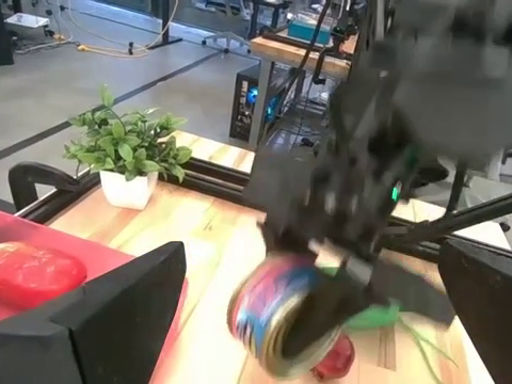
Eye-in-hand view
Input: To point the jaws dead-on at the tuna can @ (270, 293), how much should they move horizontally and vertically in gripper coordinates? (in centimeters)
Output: Left: 2.1 centimeters, down: 8.7 centimeters
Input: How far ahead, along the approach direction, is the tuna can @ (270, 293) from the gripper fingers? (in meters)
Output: 0.100 meters
